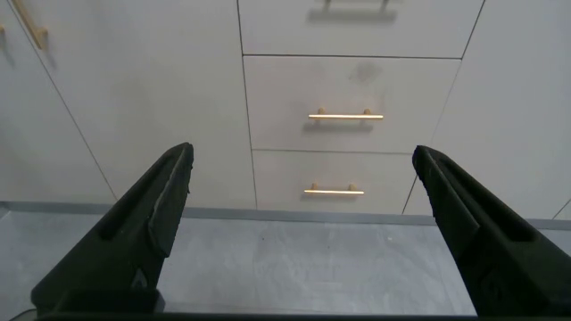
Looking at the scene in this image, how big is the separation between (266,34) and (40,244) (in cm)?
87.1

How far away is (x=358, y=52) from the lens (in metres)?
0.562

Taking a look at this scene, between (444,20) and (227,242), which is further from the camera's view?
(227,242)

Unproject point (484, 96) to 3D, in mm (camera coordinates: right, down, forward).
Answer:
(431, -133, 620)

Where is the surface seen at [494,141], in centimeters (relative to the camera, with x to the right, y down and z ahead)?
(50.9, -4.3, 69.7)

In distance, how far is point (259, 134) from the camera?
695mm

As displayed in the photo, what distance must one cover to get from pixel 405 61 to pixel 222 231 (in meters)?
0.637

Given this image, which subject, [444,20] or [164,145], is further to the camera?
[164,145]

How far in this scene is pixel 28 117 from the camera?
2.271 ft

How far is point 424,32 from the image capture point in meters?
0.536

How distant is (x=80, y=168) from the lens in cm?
80.0

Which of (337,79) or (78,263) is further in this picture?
(337,79)

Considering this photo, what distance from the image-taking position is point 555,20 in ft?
1.697

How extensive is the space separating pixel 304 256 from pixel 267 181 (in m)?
0.226

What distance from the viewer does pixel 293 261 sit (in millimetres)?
771

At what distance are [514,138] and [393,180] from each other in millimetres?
294

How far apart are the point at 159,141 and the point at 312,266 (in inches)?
19.83

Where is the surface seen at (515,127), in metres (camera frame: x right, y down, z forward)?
(0.536, -0.072, 0.669)

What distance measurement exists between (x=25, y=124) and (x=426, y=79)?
930 millimetres

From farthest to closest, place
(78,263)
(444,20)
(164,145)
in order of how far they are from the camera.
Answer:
(164,145) → (444,20) → (78,263)

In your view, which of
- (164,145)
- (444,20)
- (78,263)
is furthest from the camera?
(164,145)

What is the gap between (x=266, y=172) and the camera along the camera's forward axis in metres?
0.784

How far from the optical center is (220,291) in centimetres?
71.3
